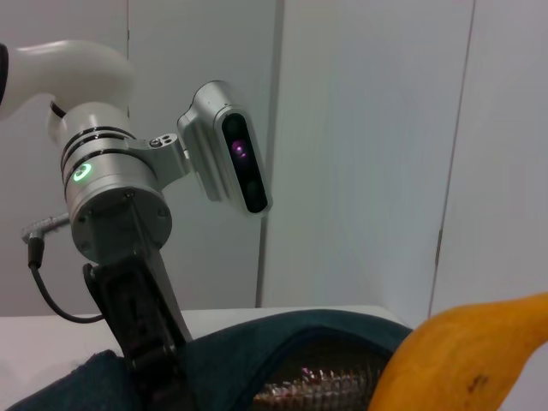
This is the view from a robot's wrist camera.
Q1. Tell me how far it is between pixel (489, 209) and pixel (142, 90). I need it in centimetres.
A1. 101.9cm

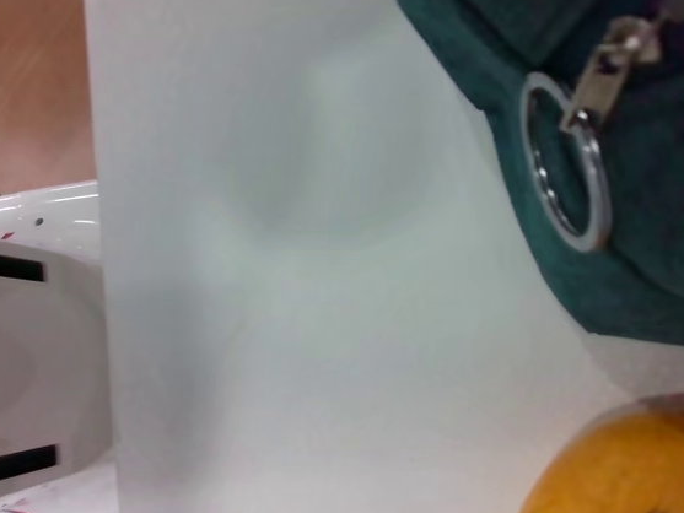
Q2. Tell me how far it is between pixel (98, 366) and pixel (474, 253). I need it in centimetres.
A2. 53.5cm

